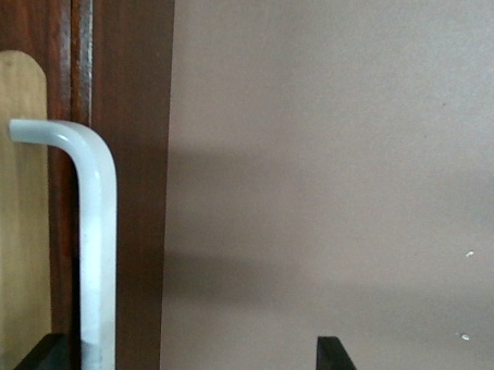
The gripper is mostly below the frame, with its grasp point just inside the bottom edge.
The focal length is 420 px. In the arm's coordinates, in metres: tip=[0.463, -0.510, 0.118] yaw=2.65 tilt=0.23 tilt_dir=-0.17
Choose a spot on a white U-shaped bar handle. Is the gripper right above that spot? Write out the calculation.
White U-shaped bar handle: at (88, 150)
Where the gripper would land: (245, 259)
Offset right in the image ~ -0.022 m
Offset up in the image ~ 0.082 m
Image right, in the arm's axes = (cos(yaw), sin(yaw)) = (cos(2.65), sin(2.65)) = (-0.882, 0.472)
Image up, in the arm's axes = (-sin(yaw), cos(yaw)) = (-0.472, -0.882)
Move = offset right * image right + offset up * image up = -0.022 * (-0.882, 0.472) + 0.082 * (-0.472, -0.882) = (-0.019, -0.083) m
Target = tip + move = (0.463, -0.510) + (-0.019, -0.083) = (0.444, -0.593) m
Length of the move = sqrt((-0.019)**2 + (-0.083)**2) = 0.085 m
Lined up (within 0.02 m)? 0.085 >= 0.02, so no
